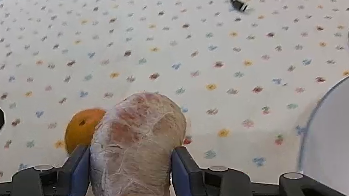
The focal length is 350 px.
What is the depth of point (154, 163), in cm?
12.4
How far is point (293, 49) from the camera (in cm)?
29.5
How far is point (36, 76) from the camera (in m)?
0.331
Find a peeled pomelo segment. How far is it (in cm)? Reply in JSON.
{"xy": [138, 172], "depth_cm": 12.1}
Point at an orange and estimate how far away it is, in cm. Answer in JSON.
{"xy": [80, 130], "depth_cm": 21.3}
